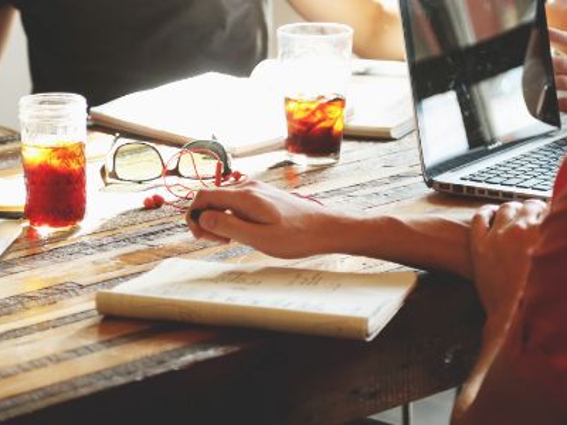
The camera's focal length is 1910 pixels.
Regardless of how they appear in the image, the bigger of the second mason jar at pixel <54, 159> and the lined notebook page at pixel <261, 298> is the lined notebook page.
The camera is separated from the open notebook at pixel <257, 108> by 2.2 metres.
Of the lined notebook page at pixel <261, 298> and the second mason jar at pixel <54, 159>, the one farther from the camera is the second mason jar.
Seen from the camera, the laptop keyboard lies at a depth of 1.9 metres.
